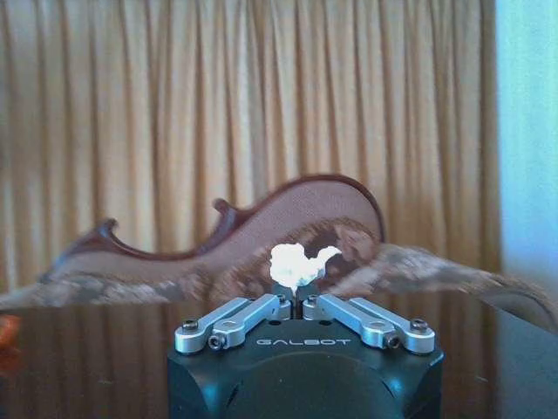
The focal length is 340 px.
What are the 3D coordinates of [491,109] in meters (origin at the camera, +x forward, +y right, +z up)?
(2.267, 1.448, 0.684)

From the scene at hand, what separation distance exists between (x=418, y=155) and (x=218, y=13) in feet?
5.290

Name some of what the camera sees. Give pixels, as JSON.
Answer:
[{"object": "white crumpled paper scrap", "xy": [296, 264]}]

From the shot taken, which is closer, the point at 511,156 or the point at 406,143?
the point at 511,156

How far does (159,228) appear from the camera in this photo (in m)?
2.209

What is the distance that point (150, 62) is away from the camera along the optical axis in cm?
217.0

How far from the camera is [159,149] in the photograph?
2.195 meters

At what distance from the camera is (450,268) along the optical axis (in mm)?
1053

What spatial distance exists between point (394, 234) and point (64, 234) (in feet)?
7.113

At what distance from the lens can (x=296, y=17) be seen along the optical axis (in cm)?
222.6

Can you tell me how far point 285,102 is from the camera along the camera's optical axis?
2.221m

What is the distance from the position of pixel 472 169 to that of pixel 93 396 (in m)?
2.537

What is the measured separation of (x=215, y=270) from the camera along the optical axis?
61.93 inches

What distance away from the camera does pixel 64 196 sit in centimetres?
217.8

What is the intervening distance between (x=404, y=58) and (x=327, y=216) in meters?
1.375

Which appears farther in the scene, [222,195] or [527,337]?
[222,195]

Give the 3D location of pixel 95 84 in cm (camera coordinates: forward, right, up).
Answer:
(217.1, -115.2, 81.7)

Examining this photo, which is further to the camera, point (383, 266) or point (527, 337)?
point (383, 266)
